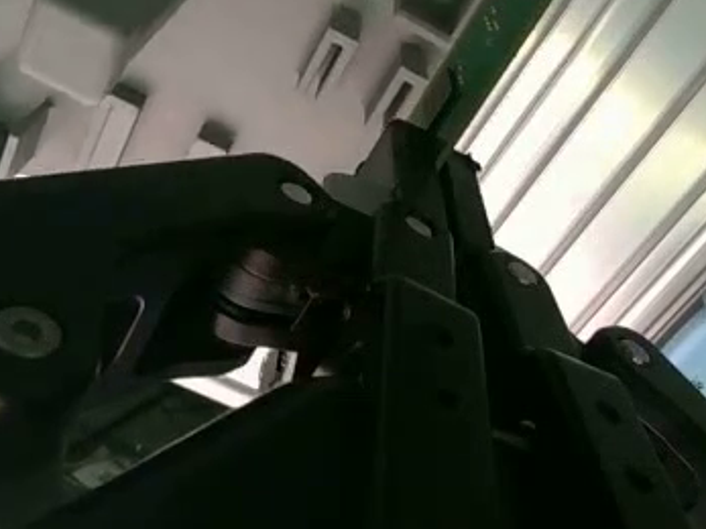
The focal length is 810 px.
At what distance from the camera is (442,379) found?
0.292 ft

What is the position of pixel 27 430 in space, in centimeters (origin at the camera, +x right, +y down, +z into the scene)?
(-2.9, 1.5, 7.2)

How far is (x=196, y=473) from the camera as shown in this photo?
0.07 meters

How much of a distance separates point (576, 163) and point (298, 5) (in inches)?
6.33

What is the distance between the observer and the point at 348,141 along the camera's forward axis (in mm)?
399

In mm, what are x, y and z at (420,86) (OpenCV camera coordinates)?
(30, -80, 358)

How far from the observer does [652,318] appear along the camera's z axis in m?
0.46

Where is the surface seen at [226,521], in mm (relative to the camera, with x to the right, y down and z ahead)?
(-11, 22, 70)

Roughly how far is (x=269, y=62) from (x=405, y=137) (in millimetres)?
230

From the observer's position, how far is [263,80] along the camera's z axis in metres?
0.38

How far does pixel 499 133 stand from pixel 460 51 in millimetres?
236

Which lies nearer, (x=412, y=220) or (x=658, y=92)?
(x=412, y=220)

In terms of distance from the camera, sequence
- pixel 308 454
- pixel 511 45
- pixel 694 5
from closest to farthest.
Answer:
pixel 308 454, pixel 511 45, pixel 694 5

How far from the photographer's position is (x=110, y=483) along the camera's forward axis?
2.72 inches

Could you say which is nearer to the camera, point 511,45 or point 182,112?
point 511,45

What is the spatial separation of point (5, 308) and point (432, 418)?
43 mm

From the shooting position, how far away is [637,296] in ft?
1.48

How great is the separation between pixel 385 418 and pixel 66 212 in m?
0.04

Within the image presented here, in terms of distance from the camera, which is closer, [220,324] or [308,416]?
[308,416]

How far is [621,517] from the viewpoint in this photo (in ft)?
0.26

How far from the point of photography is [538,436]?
0.10m

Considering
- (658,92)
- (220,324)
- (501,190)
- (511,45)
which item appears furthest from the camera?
(501,190)
